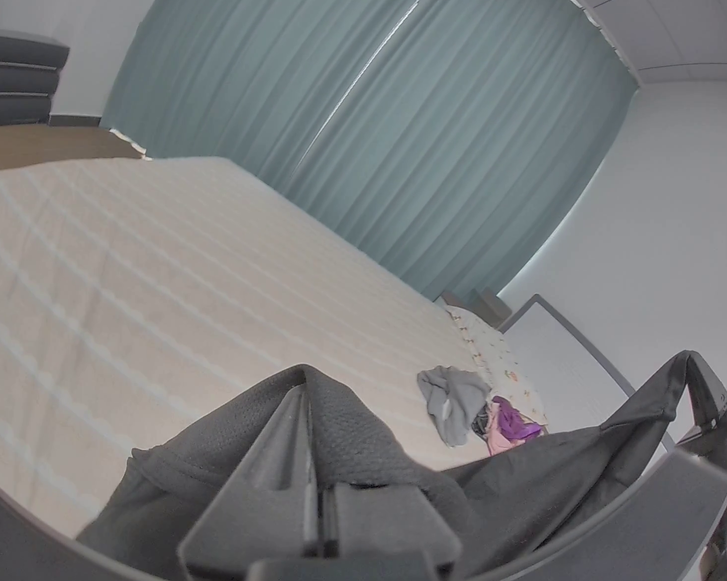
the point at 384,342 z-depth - 74 cm.
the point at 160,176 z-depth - 56 cm.
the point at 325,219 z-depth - 156 cm.
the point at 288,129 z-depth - 128 cm.
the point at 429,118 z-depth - 130 cm.
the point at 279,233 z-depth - 82 cm.
